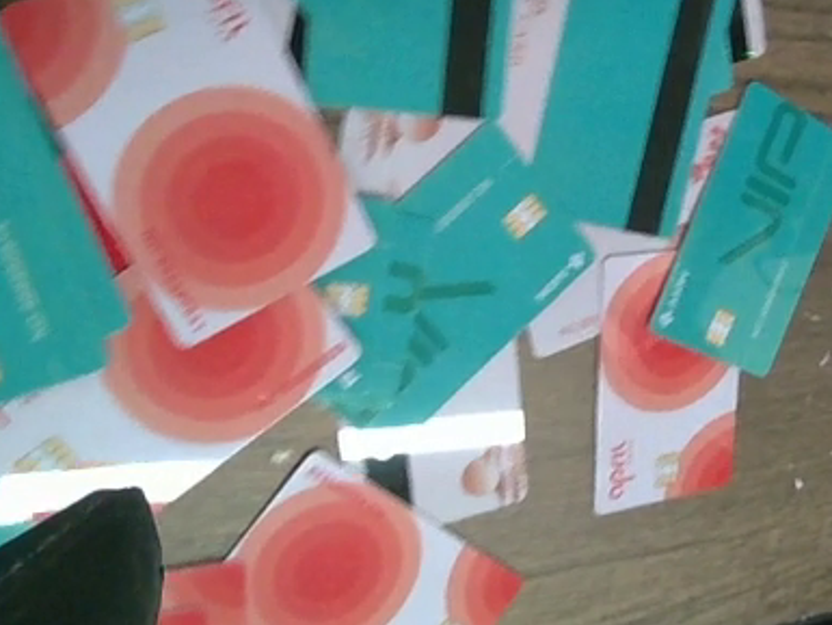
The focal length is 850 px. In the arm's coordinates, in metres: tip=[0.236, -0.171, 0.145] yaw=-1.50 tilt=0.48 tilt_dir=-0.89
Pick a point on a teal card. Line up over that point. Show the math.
Teal card: pixel (772, 195)
Where the gripper would land: (297, 287)
Gap right in the image ≈ 0.155 m
Gap up in the image ≈ 0.013 m
Image right, in the arm's axes = (cos(yaw), sin(yaw)) = (cos(-1.50), sin(-1.50)) = (0.071, -0.997)
Image up, in the arm's axes = (-sin(yaw), cos(yaw)) = (0.997, 0.071)
Move = gap right * image right + gap up * image up = 0.155 * (0.071, -0.997) + 0.013 * (0.997, 0.071) = (0.024, -0.154) m
New position = tip + move = (0.236, -0.171) + (0.024, -0.154) = (0.260, -0.325) m
Length of the move = sqrt(0.024^2 + (-0.154)^2) = 0.156 m
Lined up before moving (within 0.02 m)? 0.156 >= 0.02, so no
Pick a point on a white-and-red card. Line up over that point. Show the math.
White-and-red card: pixel (666, 401)
Where the gripper would land: (297, 287)
Gap right in the image ≈ 0.118 m
Gap up in the image ≈ -0.051 m
Image right, in the arm's axes = (cos(yaw), sin(yaw)) = (cos(-1.50), sin(-1.50)) = (0.071, -0.997)
Image up, in the arm's axes = (-sin(yaw), cos(yaw)) = (0.997, 0.071)
Move = gap right * image right + gap up * image up = 0.118 * (0.071, -0.997) + (-0.051) * (0.997, 0.071) = (-0.042, -0.121) m
New position = tip + move = (0.236, -0.171) + (-0.042, -0.121) = (0.194, -0.292) m
Length of the move = sqrt((-0.042)^2 + (-0.121)^2) = 0.128 m
Lined up before moving (within 0.02 m)? 0.128 >= 0.02, so no
